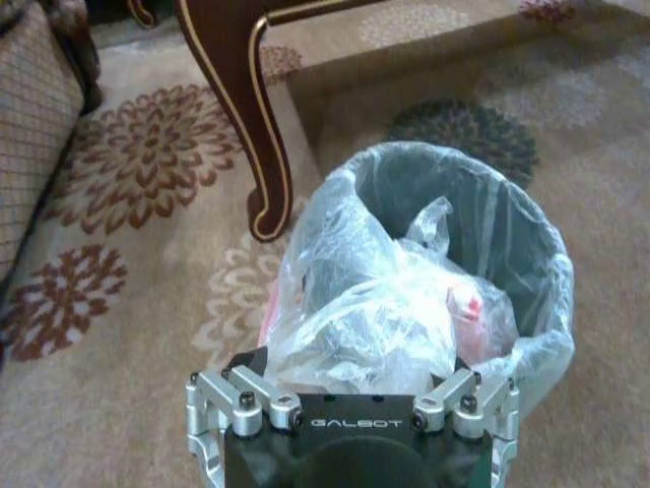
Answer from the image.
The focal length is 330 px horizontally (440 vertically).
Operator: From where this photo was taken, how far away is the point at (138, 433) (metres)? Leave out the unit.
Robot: 0.483
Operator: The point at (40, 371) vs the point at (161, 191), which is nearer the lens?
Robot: point at (40, 371)
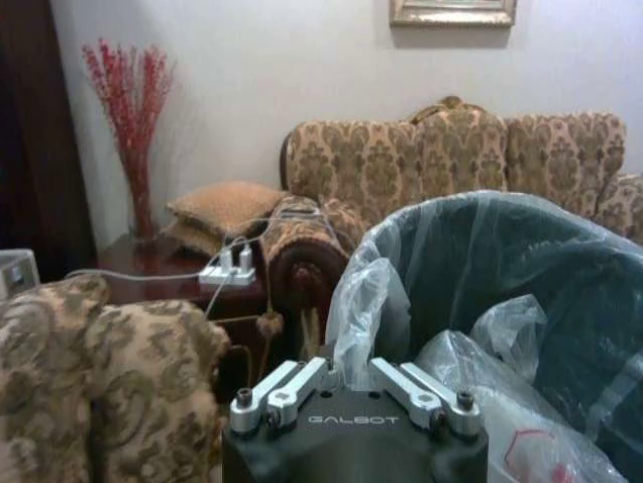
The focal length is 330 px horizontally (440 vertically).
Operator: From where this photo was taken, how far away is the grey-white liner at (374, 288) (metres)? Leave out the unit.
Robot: 0.209
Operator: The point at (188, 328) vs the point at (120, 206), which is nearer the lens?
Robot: point at (188, 328)
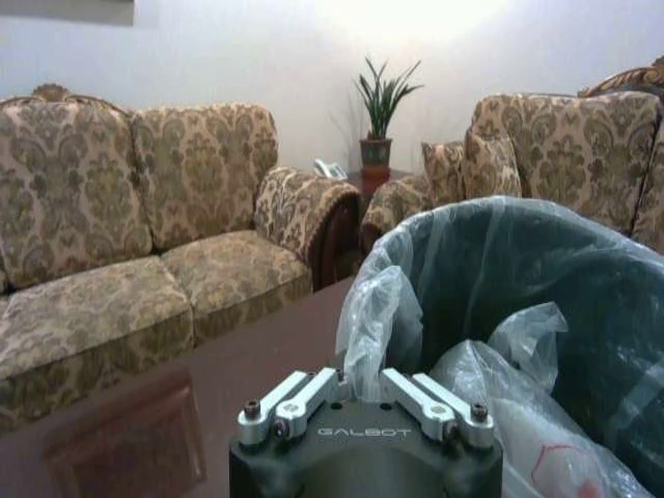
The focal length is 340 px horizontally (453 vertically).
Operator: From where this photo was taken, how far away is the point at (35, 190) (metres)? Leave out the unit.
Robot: 1.428
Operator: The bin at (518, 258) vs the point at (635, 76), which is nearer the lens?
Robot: bin at (518, 258)
